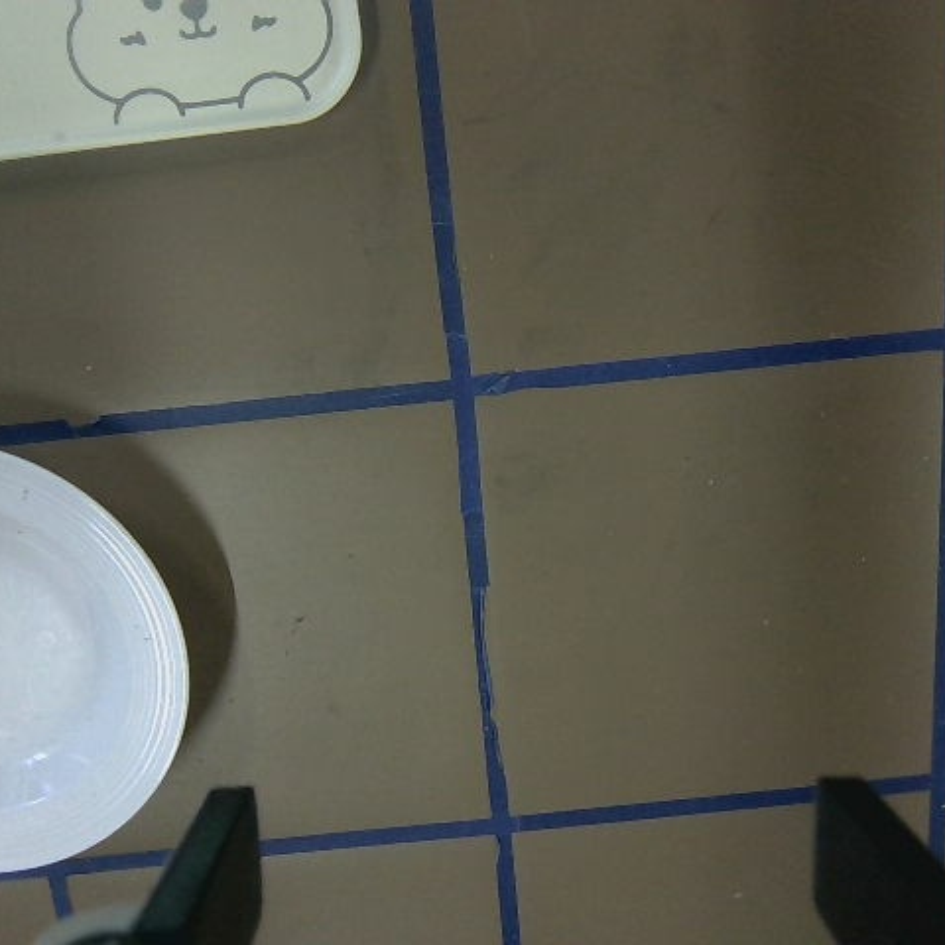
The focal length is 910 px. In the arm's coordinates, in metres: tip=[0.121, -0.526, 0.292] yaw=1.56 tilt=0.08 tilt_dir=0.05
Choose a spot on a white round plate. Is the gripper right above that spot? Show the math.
White round plate: pixel (10, 658)
Spot straight below the gripper: (485, 486)
Offset right in the image: about -0.243 m
Offset up in the image: about -0.084 m
Image right, in the arm's axes = (cos(yaw), sin(yaw)) = (cos(1.56), sin(1.56)) = (0.011, 1.000)
Image up, in the arm's axes = (-sin(yaw), cos(yaw)) = (-1.000, 0.011)
Move = offset right * image right + offset up * image up = -0.243 * (0.011, 1.000) + (-0.084) * (-1.000, 0.011) = (0.081, -0.244) m
New position = tip + move = (0.121, -0.526) + (0.081, -0.244) = (0.202, -0.770) m
Length of the move = sqrt(0.081^2 + (-0.244)^2) = 0.257 m
Lined up (within 0.02 m)? 0.257 >= 0.02, so no
